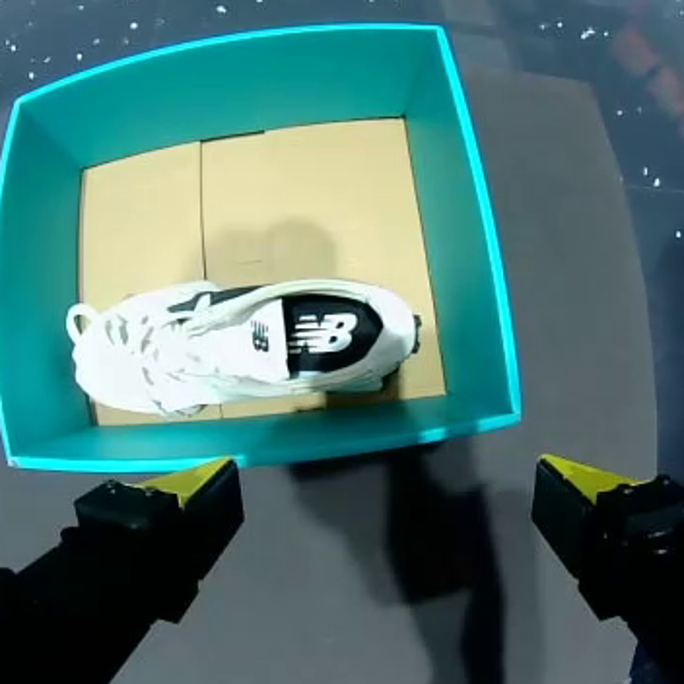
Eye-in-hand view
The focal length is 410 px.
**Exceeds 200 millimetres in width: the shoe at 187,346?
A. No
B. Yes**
A

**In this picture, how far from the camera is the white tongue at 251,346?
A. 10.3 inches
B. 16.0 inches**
A

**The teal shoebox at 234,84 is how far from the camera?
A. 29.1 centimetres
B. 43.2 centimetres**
A

